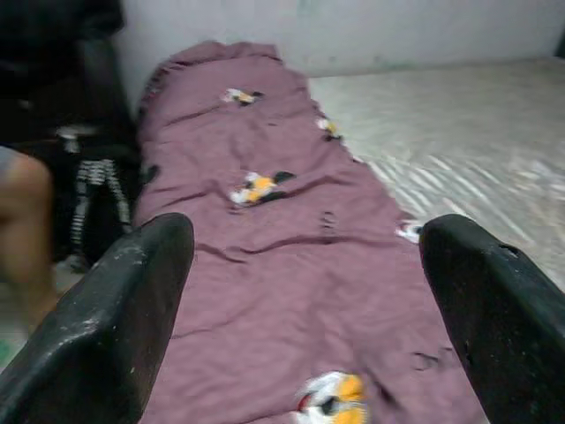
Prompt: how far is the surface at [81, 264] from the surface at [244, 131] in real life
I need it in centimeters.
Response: 67.7

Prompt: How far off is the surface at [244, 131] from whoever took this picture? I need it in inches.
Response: 37.2

